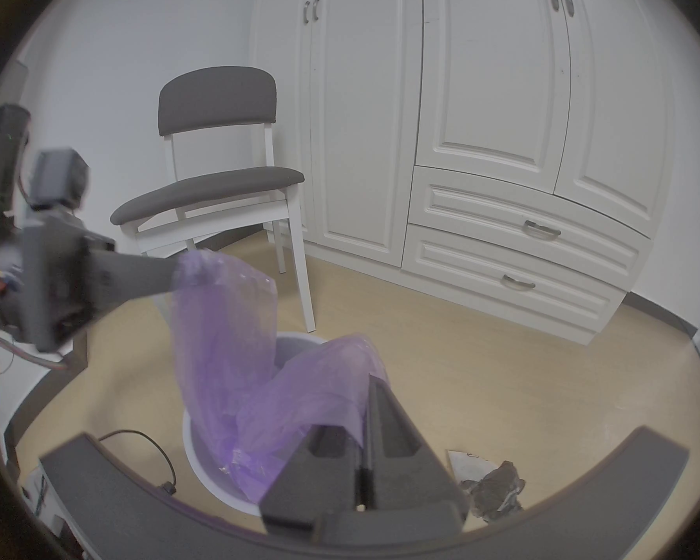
Please tell me the depth of the surface at (294,133) as seen from the camera. In cm, please.
Answer: 67.7
Estimate how far from the lens the surface at (322,166) is. In cm, please.
Answer: 69.5
Work out how far the surface at (323,267) is from the camera's viewpoint. In cm, please.
Answer: 91.4
Which of the surface at (287,305) and the surface at (530,387) is the camera farther from?
Answer: surface at (287,305)
